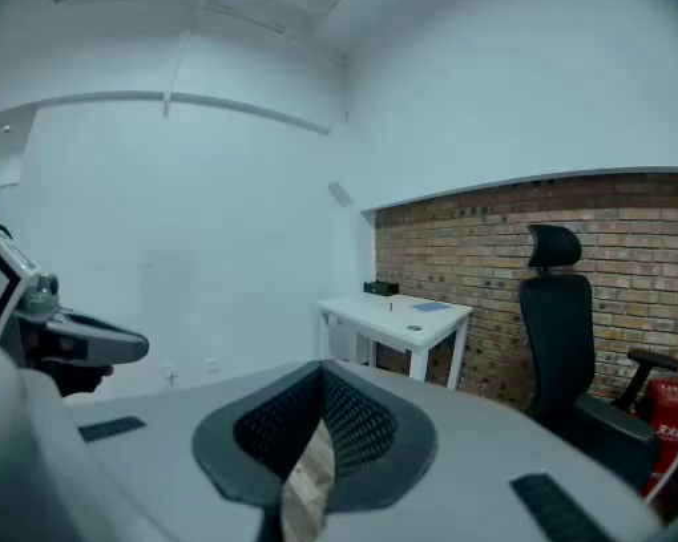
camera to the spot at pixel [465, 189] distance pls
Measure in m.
It's 0.959 meters away.
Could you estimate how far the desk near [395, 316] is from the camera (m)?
That's 1.001 meters.
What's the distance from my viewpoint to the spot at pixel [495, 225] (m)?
Estimated at 0.943 meters.
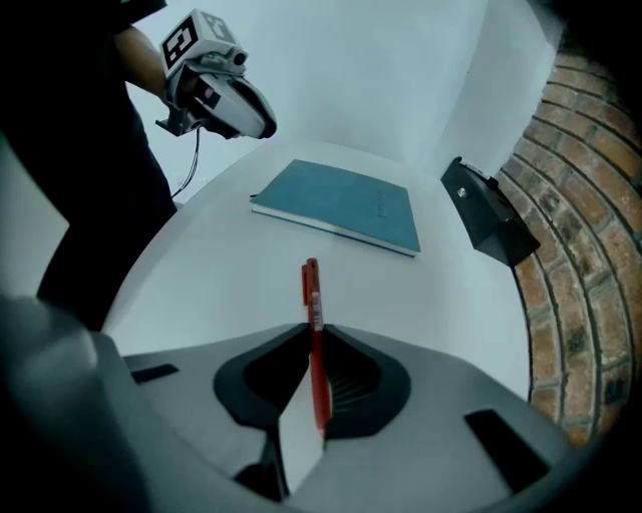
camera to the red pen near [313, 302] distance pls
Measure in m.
It's 0.129 meters away.
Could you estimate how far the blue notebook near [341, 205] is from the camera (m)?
That's 0.191 meters.
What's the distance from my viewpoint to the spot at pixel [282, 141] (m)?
Estimated at 0.345 meters.
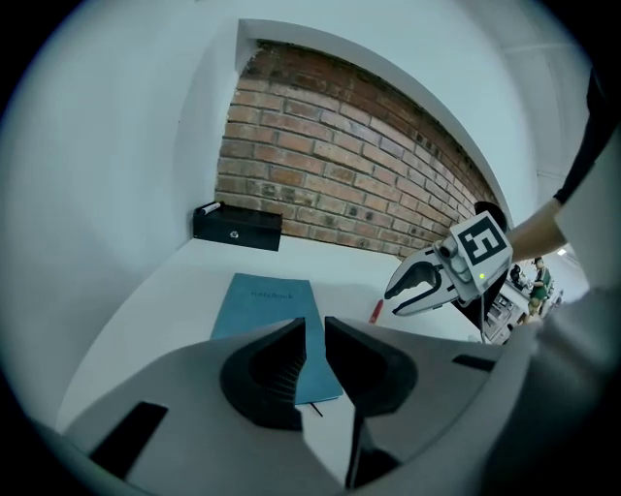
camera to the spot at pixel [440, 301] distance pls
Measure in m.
It's 0.162 meters away.
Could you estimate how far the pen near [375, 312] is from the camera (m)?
That's 0.269 meters.
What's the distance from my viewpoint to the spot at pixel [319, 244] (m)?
Estimated at 0.547 meters.
